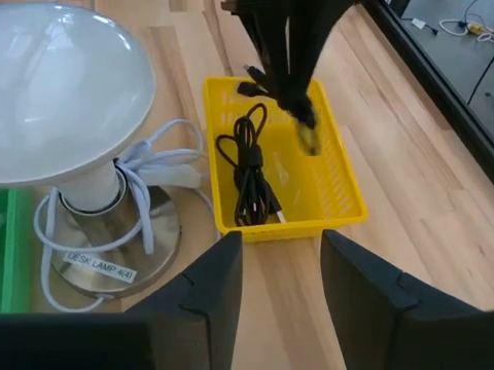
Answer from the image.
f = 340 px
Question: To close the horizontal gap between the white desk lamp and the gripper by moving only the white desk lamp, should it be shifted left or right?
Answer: right

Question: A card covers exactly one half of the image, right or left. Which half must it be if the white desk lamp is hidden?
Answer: left

